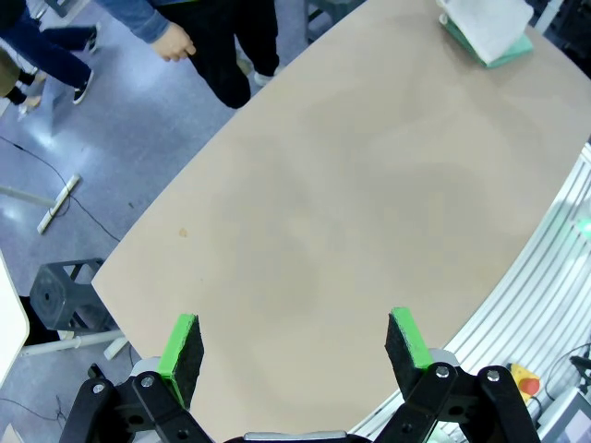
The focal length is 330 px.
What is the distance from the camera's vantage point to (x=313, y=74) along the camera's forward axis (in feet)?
2.130

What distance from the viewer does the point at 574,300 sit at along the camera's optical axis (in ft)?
1.973

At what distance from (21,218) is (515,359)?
2.817 metres

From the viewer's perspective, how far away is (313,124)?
2.072 feet

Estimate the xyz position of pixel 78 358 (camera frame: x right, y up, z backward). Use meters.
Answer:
(-1.299, -0.790, -1.610)

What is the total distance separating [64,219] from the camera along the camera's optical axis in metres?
1.774

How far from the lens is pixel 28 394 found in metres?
1.654

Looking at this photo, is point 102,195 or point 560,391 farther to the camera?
point 102,195

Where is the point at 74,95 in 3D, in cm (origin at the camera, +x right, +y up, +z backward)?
(-160.1, 95.6, -192.6)

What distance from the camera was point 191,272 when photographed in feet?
2.069

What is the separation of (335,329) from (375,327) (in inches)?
2.76

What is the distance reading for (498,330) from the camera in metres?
0.635

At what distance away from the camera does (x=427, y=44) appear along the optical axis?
24.30 inches

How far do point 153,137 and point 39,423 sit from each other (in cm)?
223.2

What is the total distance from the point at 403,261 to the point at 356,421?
0.305 metres

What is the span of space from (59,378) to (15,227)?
45.15 inches

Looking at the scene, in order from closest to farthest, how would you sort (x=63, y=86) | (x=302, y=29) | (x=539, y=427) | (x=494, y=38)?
(x=494, y=38) < (x=539, y=427) < (x=302, y=29) < (x=63, y=86)

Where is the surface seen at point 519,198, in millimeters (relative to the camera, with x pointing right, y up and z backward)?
(430, 54, -540)

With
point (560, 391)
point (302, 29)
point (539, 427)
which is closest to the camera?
point (539, 427)

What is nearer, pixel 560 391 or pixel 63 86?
pixel 560 391

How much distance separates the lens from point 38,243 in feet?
5.881

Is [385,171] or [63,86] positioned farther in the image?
[63,86]

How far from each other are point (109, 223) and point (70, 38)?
1449 millimetres
